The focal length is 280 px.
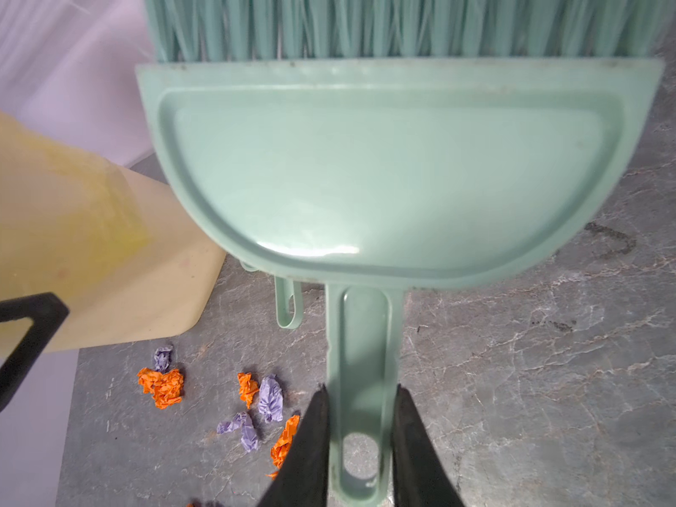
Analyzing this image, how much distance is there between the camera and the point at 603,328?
0.614 ft

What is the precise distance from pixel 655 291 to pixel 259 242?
0.833ft

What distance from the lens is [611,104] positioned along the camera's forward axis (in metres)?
0.056

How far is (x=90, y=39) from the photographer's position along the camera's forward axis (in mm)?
418

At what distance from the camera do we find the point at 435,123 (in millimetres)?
61

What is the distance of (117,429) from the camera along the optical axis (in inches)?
20.03

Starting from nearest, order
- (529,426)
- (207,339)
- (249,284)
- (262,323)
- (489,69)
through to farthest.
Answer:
(489,69), (529,426), (262,323), (249,284), (207,339)

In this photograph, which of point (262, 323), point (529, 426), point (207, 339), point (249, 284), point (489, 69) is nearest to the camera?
point (489, 69)

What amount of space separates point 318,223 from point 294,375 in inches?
11.38

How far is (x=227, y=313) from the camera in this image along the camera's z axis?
1.326ft

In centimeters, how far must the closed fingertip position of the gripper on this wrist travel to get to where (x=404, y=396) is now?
1.8

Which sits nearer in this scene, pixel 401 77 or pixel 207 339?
pixel 401 77

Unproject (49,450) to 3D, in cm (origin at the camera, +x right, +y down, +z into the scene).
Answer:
(-57.6, 36.9, 62.9)

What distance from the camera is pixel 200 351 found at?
422 mm

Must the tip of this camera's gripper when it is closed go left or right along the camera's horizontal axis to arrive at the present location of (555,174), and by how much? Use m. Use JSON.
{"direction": "right", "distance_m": 0.044}

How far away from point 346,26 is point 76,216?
315 mm

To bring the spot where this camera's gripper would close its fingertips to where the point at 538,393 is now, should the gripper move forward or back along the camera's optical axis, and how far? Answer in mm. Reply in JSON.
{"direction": "forward", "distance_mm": 107}

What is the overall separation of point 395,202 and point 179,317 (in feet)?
1.359

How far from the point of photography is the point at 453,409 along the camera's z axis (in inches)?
9.15

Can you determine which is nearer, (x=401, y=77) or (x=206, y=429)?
(x=401, y=77)

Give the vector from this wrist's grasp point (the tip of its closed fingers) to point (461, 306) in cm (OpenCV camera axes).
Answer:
(10.1, -0.5, 14.4)

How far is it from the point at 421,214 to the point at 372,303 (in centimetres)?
2.7

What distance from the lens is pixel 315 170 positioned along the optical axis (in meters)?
0.070

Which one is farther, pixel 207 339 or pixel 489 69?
pixel 207 339

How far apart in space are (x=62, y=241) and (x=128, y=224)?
0.049 meters

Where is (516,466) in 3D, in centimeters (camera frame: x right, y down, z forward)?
(13.2, 14.6, 20.4)

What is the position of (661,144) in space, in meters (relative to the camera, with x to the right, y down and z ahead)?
(0.229, -0.073, 0.183)
